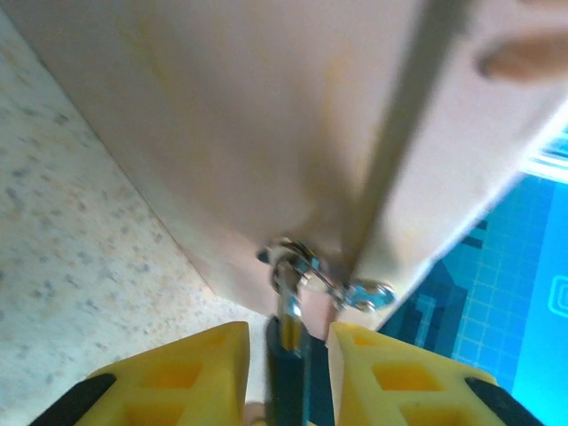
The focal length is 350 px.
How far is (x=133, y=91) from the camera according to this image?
0.227 feet

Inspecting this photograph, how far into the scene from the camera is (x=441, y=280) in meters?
0.700

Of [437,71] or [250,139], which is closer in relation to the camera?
[437,71]

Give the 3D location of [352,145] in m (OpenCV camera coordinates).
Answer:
(0.012, -0.012, 0.060)

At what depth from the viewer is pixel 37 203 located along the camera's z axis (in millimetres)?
78

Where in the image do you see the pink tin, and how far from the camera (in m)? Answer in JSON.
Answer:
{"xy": [222, 132], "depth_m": 0.070}

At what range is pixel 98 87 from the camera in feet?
0.234

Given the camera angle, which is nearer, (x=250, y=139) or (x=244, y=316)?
(x=250, y=139)

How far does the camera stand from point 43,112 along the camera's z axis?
2.86 inches

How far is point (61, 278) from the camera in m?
0.091

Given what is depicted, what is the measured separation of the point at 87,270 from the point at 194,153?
0.051 m

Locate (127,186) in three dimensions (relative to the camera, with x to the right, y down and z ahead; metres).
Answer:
(-0.047, -0.008, 0.104)

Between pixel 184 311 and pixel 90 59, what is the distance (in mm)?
133

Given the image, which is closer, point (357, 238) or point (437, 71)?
point (437, 71)

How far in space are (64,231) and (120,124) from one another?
0.032m

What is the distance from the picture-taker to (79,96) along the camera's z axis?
0.248 feet

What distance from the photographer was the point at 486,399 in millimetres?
56

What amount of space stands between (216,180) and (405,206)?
4.5cm
